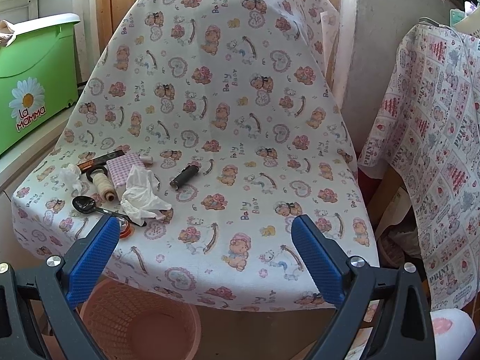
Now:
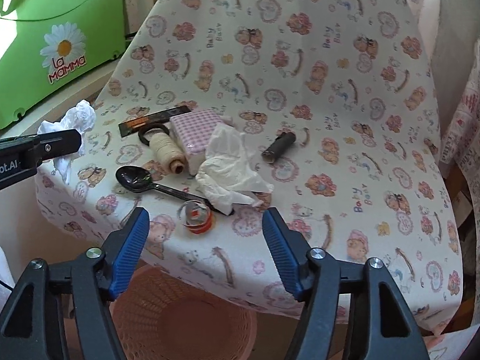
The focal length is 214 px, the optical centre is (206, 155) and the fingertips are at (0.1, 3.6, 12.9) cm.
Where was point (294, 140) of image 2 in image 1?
[198, 170]
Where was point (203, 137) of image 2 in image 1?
[125, 175]
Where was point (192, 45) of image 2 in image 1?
[124, 99]
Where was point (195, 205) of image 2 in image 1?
[117, 219]
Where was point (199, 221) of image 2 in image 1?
[120, 230]
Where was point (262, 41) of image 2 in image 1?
[175, 93]
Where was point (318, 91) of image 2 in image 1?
[224, 127]
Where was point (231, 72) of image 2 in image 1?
[154, 119]
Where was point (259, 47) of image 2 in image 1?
[173, 98]
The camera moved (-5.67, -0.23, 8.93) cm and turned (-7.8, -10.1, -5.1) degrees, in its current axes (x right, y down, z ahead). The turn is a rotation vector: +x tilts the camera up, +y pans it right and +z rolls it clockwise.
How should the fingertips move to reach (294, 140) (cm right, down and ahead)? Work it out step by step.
Match in image 1: (198, 170)
Lens distortion: too large to triangulate
Depth by eye: about 22.5 cm
Right of the camera: about 10.0 cm
Down from the camera: about -1.6 cm
From the fingertips = (right, down, depth) - fingertips = (10.0, -1.6, 22.5) - (0.1, 3.6, 12.9) = (9.9, -5.2, 9.6) cm
Between the fingers? no
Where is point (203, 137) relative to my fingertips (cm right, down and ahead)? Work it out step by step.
Match in image 1: (125, 175)
Lens distortion: too large to triangulate
Depth by eye: about 19.9 cm
Right of the camera = (x - centre x) * depth / focal length = (203 - 206) * 19.9 / 214 = -0.3 cm
Down from the camera = (y - centre y) * depth / focal length = (137 - 155) * 19.9 / 214 = -1.7 cm
From the fingertips = (right, down, depth) - fingertips = (-0.3, -1.7, 19.9) - (0.1, 3.6, 12.9) = (-0.4, -5.3, 7.0) cm
Between the fingers? no
